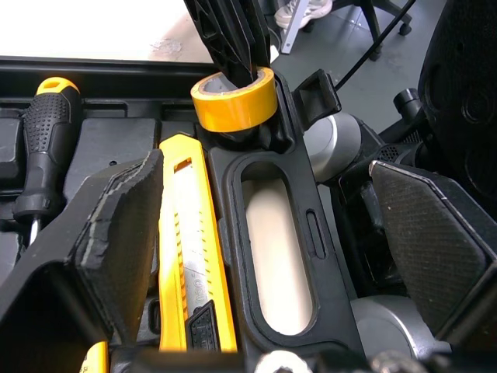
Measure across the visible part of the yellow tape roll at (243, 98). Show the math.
Physical size ≈ 4.8 cm
Endpoints: (195, 107), (276, 93)
Size in the image = √((276 - 195)² + (107 - 93)²) = 82 px
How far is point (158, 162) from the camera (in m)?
0.092
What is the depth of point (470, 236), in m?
0.062
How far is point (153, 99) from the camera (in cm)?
21.3
